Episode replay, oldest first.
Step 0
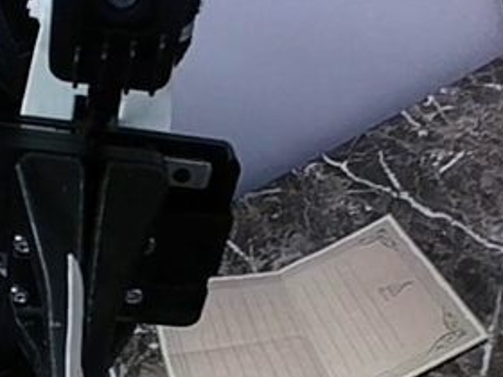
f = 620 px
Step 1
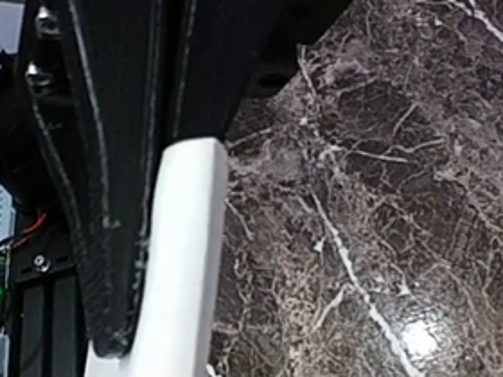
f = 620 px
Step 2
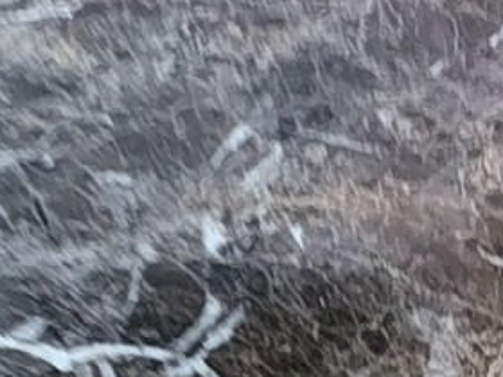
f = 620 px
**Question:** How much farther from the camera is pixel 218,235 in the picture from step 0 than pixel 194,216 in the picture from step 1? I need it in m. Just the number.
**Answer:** 0.132

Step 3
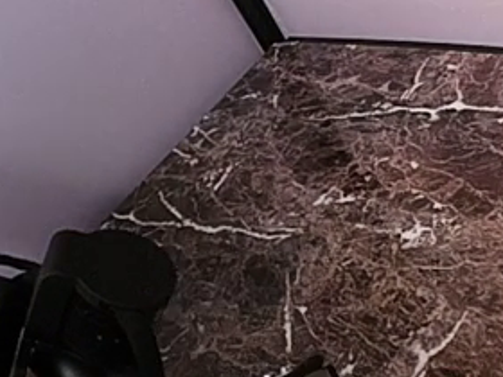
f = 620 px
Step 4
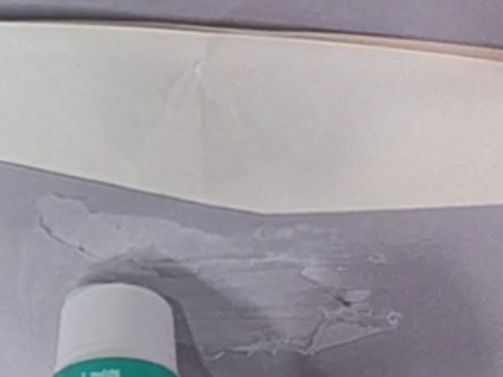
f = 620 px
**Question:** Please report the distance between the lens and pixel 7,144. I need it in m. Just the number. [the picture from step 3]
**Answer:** 0.713

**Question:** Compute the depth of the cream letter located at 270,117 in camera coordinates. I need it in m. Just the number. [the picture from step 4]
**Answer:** 0.111

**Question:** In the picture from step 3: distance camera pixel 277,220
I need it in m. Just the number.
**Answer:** 0.609

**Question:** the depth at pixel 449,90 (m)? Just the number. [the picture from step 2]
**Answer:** 0.258

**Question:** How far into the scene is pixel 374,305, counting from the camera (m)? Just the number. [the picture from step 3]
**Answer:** 0.480

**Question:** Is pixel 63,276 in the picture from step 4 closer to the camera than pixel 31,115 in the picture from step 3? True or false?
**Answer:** True.

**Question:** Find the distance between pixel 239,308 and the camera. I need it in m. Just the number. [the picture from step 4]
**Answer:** 0.120

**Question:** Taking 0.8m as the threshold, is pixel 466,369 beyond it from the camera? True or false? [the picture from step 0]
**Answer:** False.

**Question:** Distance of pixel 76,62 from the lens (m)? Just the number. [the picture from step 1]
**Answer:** 0.093

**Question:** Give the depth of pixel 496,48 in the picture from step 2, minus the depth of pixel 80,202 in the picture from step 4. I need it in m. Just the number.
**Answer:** 0.156

